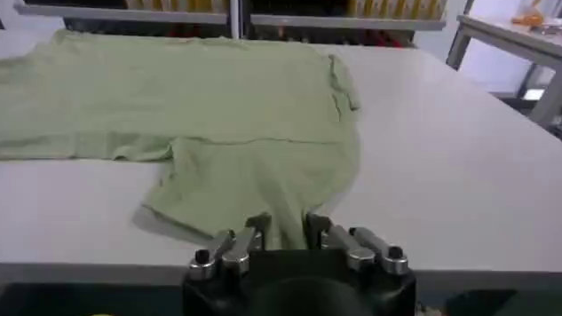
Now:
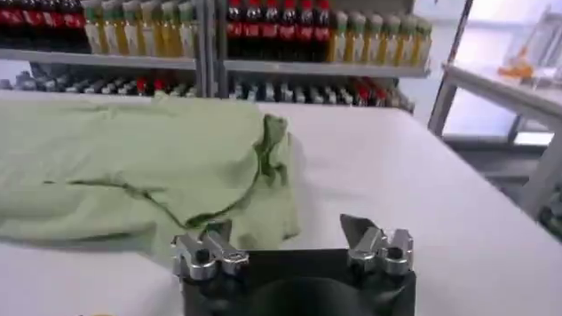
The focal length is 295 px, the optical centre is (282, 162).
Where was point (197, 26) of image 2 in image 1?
out of view
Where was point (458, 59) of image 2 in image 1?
[472, 12]
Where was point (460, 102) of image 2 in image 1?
[472, 58]
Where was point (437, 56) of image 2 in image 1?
[452, 8]
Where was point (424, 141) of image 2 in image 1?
[442, 71]
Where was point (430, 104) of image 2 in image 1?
[442, 59]
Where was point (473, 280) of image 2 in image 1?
[475, 141]
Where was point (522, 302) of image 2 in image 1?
[504, 149]
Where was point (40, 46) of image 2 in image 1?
[79, 2]
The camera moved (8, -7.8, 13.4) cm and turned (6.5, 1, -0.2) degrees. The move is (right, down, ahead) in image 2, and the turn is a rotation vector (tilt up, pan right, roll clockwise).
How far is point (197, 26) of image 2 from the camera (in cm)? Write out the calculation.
In image 1: out of view, so can't triangulate
Estimated depth ≈ 106.5 cm
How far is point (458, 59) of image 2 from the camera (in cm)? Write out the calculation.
In image 1: (472, 12)
Lens distortion: small
Without the rotation = (472, 12) rotated by (-6.5, -1, 0.2) degrees = (456, 54)
Disparity in y = 54 - 59 = -5 px, too small to triangulate
Estimated depth ≈ 187.9 cm
